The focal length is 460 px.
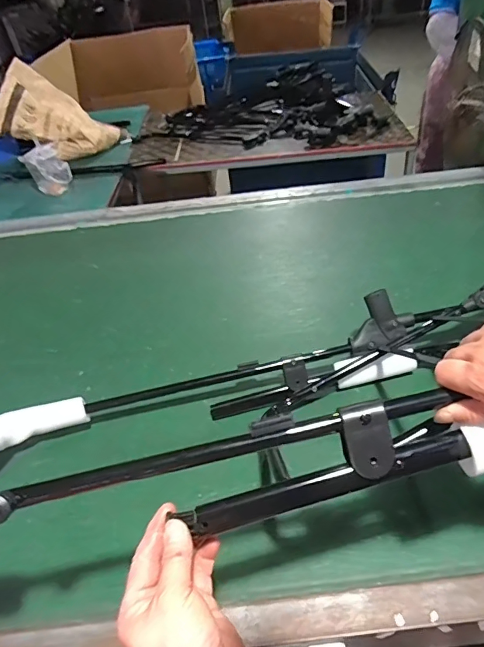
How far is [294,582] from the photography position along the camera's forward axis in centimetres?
50.6

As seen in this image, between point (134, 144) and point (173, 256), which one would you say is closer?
point (173, 256)

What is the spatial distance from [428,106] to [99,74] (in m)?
1.644

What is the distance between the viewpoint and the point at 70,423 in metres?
0.697

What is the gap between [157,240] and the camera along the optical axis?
1108mm

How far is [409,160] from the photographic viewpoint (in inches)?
58.89

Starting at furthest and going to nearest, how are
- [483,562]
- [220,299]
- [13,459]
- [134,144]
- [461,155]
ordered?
1. [134,144]
2. [461,155]
3. [220,299]
4. [13,459]
5. [483,562]

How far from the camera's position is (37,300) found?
0.988 m

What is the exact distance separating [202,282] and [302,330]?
0.888 feet

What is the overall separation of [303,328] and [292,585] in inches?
17.13

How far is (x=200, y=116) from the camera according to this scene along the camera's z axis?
1.686 metres

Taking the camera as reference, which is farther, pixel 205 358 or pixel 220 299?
pixel 220 299

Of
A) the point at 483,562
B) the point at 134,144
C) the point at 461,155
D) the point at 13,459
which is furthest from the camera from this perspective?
the point at 134,144

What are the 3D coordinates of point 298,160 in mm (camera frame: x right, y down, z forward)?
(187, -526, 1500)

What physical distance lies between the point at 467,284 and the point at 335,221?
0.343m

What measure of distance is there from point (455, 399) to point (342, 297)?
556 mm

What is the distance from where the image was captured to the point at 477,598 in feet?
1.524

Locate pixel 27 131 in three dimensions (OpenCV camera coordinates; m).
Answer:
(-0.668, -0.598, 1.518)

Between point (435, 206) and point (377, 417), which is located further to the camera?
point (435, 206)

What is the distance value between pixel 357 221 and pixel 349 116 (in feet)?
1.845

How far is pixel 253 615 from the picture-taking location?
482 millimetres

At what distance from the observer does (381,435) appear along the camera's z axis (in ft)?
1.119

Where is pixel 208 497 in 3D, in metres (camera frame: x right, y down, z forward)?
(-0.044, 0.236, 0.611)
